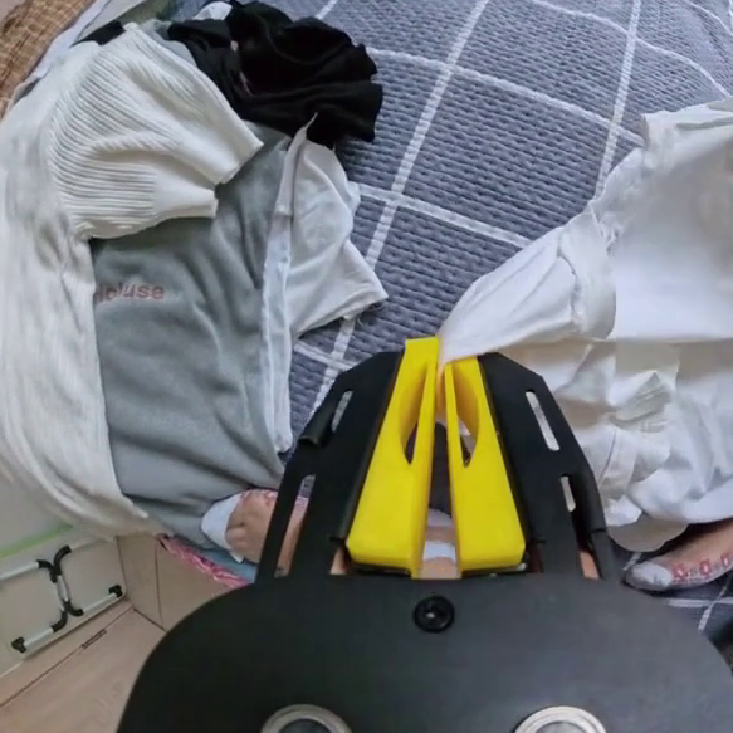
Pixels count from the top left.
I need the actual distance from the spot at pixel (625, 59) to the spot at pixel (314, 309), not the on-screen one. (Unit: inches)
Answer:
18.6 inches.
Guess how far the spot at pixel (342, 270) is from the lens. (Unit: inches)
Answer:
12.5 inches.
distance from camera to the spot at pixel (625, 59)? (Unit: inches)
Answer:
9.4 inches.
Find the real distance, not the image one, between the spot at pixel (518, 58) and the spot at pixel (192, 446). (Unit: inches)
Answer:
20.8 inches.
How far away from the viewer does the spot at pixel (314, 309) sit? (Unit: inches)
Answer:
13.0 inches.
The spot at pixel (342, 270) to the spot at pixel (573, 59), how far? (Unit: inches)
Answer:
14.3 inches.
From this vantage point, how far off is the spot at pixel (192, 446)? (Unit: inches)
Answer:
12.6 inches.
